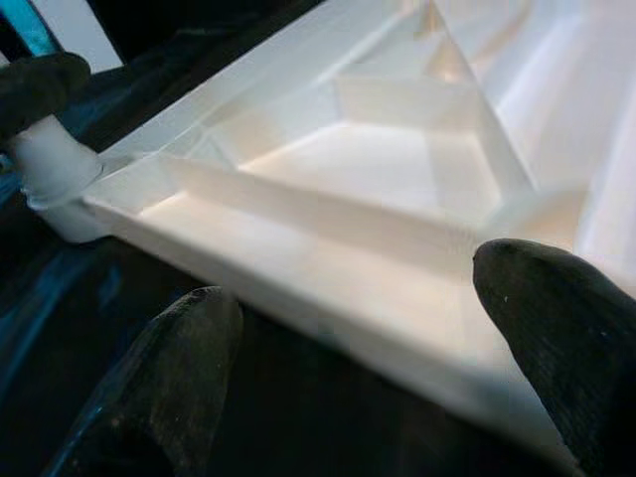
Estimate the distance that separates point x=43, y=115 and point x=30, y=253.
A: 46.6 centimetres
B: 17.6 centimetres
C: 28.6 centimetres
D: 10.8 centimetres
D
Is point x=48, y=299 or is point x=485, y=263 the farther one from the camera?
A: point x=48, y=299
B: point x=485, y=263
A
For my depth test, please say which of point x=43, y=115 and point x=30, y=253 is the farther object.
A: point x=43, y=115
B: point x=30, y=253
B
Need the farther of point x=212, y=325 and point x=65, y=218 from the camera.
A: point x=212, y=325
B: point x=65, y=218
B
